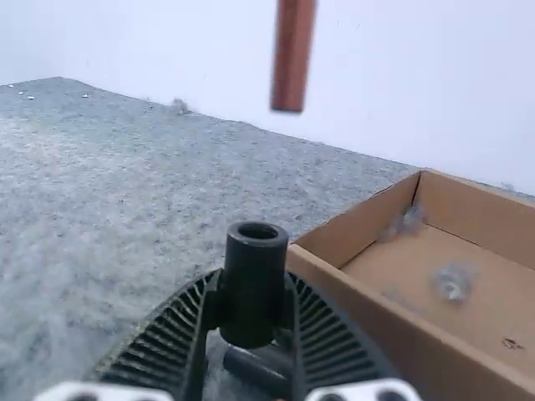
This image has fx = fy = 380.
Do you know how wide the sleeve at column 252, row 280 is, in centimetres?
1.9 centimetres
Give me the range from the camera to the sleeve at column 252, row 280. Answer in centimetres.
10.8 centimetres
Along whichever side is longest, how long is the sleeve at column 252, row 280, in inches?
1.5 inches
